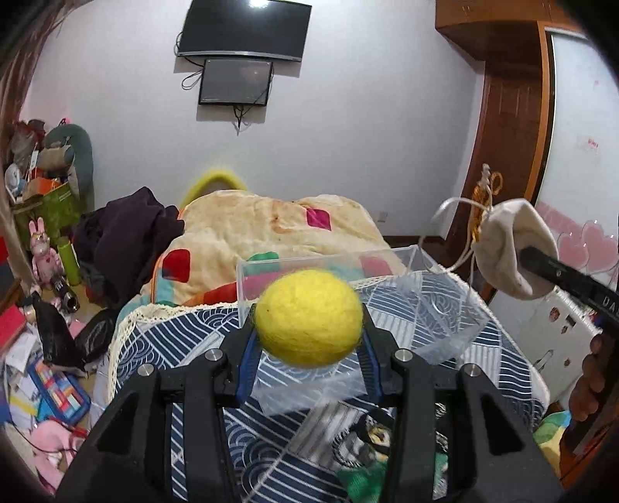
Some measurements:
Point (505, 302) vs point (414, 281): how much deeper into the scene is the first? 0.698 m
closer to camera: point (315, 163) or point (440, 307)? point (440, 307)
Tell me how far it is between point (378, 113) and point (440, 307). 1.571 m
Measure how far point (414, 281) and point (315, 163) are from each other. 1.325 m
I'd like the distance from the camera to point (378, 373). 0.072 m
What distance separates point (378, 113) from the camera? 1.421 m
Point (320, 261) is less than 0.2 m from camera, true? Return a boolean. false
